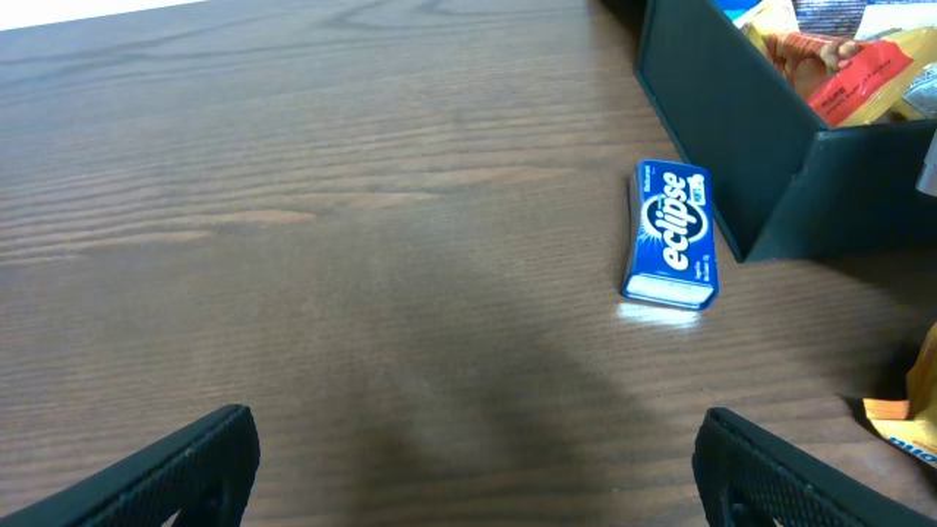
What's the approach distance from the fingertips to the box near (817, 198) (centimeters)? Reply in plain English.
In the gripper's forward direction, the gap from the tips to the box near (817, 198) measures 12.2 cm.
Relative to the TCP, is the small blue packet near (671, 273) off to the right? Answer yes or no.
Yes
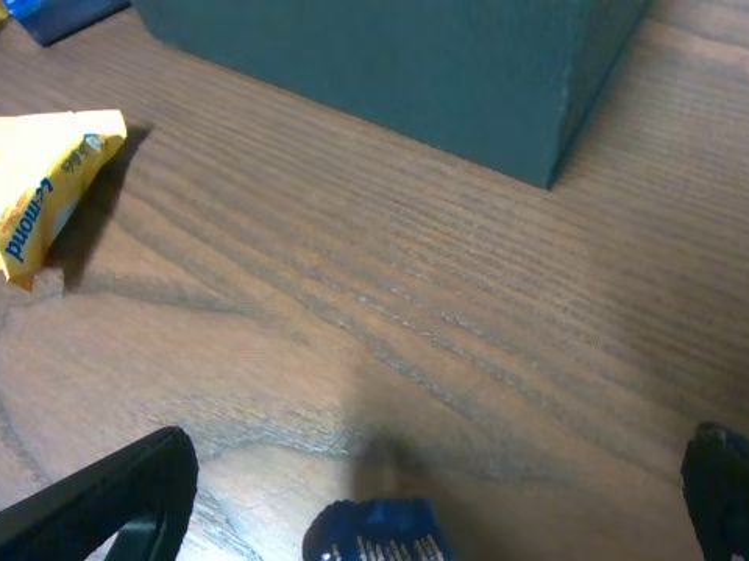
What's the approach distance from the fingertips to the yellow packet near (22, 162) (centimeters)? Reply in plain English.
In the gripper's forward direction, the gap from the tips to the yellow packet near (22, 162) measures 10.3 cm.
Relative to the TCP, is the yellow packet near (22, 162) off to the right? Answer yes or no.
No
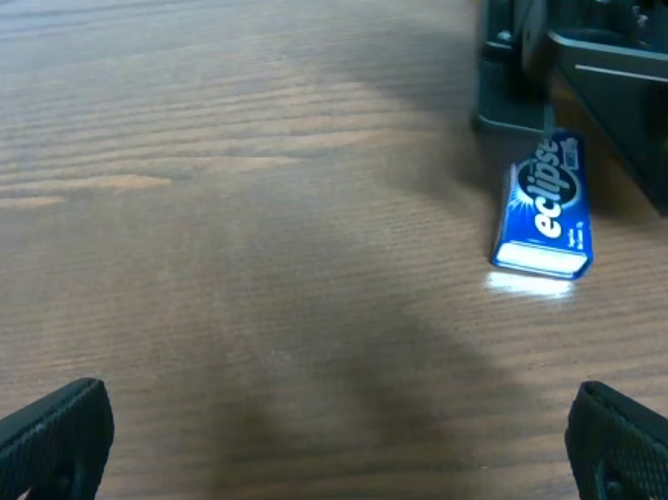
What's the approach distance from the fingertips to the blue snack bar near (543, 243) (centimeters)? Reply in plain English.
In the gripper's forward direction, the gap from the tips to the blue snack bar near (543, 243) measures 11.8 cm.
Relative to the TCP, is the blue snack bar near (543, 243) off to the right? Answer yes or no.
Yes
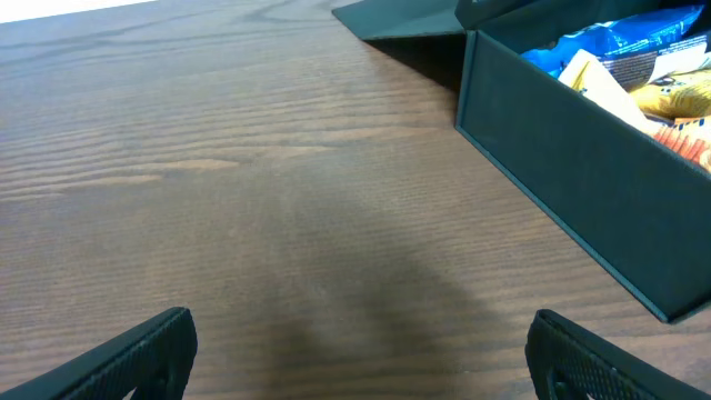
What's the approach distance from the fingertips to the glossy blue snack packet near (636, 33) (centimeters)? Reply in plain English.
In the gripper's forward direction, the gap from the tips to the glossy blue snack packet near (636, 33) measures 22.5 cm.
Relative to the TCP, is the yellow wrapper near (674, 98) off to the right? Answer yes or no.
Yes
